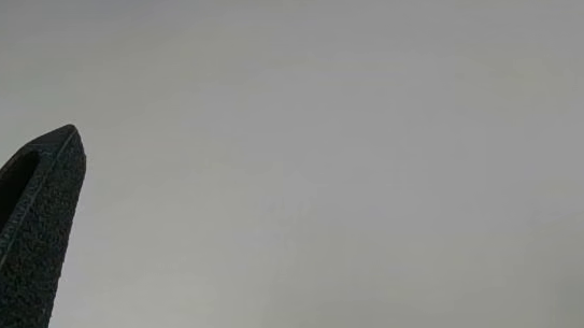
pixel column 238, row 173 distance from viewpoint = 315 mm
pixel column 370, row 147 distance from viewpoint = 316 mm
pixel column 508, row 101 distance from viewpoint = 328 mm
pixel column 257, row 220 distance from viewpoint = 292 mm
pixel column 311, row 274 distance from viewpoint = 267 mm
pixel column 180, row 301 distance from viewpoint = 267 mm
